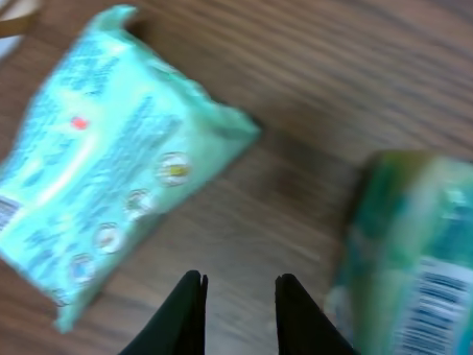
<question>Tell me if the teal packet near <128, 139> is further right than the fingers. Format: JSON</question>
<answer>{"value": false}</answer>
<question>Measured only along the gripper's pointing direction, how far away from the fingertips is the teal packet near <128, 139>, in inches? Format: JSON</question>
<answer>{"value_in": 1.8}</answer>
